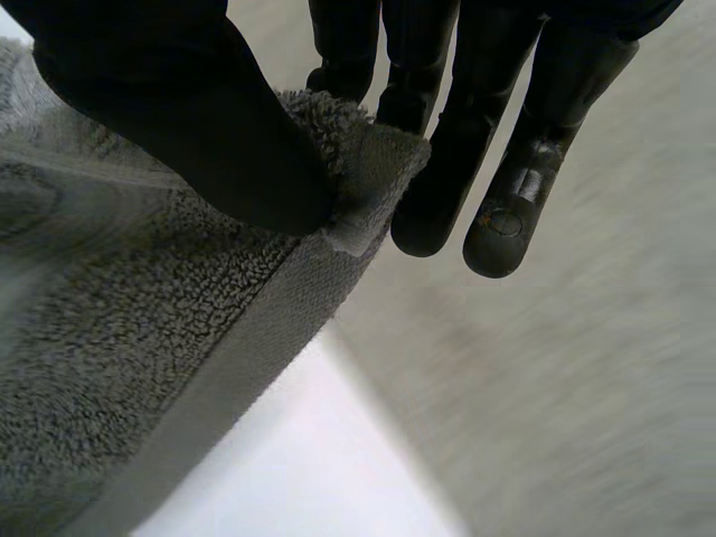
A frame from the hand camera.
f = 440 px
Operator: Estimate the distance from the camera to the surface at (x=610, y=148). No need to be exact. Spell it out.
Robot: four hundred seventy-one millimetres
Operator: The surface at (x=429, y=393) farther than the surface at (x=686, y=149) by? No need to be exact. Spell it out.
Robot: one hundred thirty-three millimetres
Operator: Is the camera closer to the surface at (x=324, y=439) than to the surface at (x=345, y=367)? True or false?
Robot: true
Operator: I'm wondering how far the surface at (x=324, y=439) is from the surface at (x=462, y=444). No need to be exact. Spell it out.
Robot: one hundred ninety-three millimetres
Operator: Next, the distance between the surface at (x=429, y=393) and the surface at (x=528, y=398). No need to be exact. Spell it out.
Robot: one hundred twenty-three millimetres
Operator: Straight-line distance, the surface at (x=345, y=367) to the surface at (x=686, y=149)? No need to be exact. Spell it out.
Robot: four hundred seventy-two millimetres
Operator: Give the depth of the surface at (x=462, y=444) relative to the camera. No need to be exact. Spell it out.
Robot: five hundred seventy-seven millimetres
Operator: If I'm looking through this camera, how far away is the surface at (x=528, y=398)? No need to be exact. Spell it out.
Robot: five hundred forty millimetres
